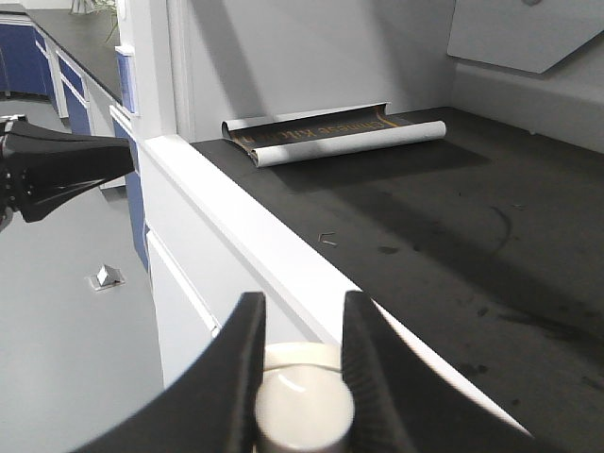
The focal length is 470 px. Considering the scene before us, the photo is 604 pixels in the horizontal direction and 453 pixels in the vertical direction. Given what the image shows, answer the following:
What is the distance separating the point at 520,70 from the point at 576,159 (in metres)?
0.27

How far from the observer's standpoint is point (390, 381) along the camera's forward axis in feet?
0.27

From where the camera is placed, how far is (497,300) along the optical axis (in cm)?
50.3

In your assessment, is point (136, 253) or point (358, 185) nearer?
point (358, 185)

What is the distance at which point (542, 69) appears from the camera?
1019mm

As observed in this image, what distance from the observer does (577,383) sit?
40.6 cm

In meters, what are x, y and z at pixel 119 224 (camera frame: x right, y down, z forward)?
(-0.937, 0.074, 2.362)

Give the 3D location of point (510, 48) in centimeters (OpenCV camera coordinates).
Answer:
(45.9, -36.3, 107.2)

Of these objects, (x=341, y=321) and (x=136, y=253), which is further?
(x=136, y=253)

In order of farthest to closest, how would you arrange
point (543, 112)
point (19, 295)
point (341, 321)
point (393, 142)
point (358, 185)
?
point (19, 295) > point (543, 112) > point (393, 142) > point (358, 185) > point (341, 321)

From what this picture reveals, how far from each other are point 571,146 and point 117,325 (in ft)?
5.00

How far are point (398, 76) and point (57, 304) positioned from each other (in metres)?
1.49

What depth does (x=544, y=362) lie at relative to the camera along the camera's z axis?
16.75 inches

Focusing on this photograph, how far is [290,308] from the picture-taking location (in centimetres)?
49.9

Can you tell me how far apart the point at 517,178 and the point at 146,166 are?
2.280ft

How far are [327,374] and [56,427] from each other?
151.1 centimetres

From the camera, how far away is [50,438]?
128.3cm

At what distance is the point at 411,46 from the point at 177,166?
690mm

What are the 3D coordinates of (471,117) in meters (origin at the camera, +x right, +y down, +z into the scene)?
(0.411, -0.229, 1.178)

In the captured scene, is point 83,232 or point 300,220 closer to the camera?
point 300,220

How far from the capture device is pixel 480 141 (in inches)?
39.89

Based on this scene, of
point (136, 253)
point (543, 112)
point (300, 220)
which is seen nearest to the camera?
point (300, 220)

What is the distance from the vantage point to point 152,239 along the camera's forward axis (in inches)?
40.96
